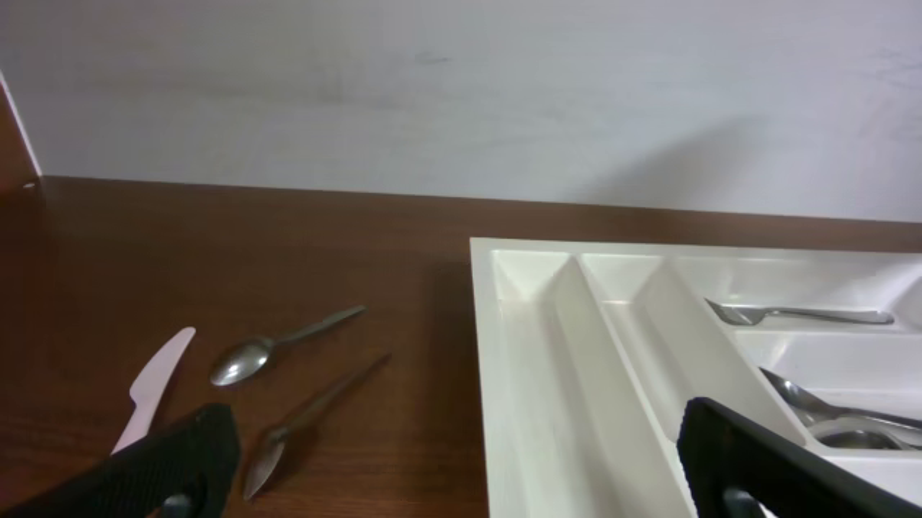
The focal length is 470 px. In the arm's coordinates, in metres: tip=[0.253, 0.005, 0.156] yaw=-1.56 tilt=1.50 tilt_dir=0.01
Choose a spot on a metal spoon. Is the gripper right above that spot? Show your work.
Metal spoon: at (245, 359)
Going straight down, the gripper lands: below the picture
Offset right in the picture: about -0.143 m
Offset up in the picture: about 0.182 m
Picture right, in the arm's axes = (cos(yaw), sin(yaw)) = (cos(-1.56), sin(-1.56)) = (0.011, -1.000)
Picture up, in the arm's axes = (-sin(yaw), cos(yaw)) = (1.000, 0.011)
Move = offset right * picture right + offset up * picture up = -0.143 * (0.011, -1.000) + 0.182 * (1.000, 0.011) = (0.180, 0.145) m
Target = tip + move = (0.253, 0.005) + (0.180, 0.145) = (0.433, 0.150) m
Distance to move = sqrt(0.180^2 + 0.145^2) = 0.231 m
Lined up (within 0.02 m)? 0.231 >= 0.02, so no
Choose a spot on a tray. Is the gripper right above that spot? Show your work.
Tray: at (607, 344)
Going straight down, the gripper lands: below the picture
Offset right in the picture: about 0.109 m
Offset up in the picture: about 0.187 m
Picture right, in the arm's axes = (cos(yaw), sin(yaw)) = (cos(-1.56), sin(-1.56)) = (0.011, -1.000)
Picture up, in the arm's axes = (-sin(yaw), cos(yaw)) = (1.000, 0.011)
Move = offset right * picture right + offset up * picture up = 0.109 * (0.011, -1.000) + 0.187 * (1.000, 0.011) = (0.188, -0.107) m
Target = tip + move = (0.253, 0.005) + (0.188, -0.107) = (0.441, -0.102) m
Distance to move = sqrt(0.188^2 + (-0.107)^2) = 0.216 m
Lined up (within 0.02 m)? 0.216 >= 0.02, so no
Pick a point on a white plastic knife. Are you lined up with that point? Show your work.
White plastic knife: at (149, 386)
Going straight down, the gripper lands: below the picture
Offset right in the picture: about -0.203 m
Offset up in the picture: about 0.164 m
Picture right, in the arm's axes = (cos(yaw), sin(yaw)) = (cos(-1.56), sin(-1.56)) = (0.011, -1.000)
Picture up, in the arm's axes = (-sin(yaw), cos(yaw)) = (1.000, 0.011)
Move = offset right * picture right + offset up * picture up = -0.203 * (0.011, -1.000) + 0.164 * (1.000, 0.011) = (0.162, 0.205) m
Target = tip + move = (0.253, 0.005) + (0.162, 0.205) = (0.415, 0.210) m
Distance to move = sqrt(0.162^2 + 0.205^2) = 0.261 m
Lined up (within 0.02 m)? 0.261 >= 0.02, so no
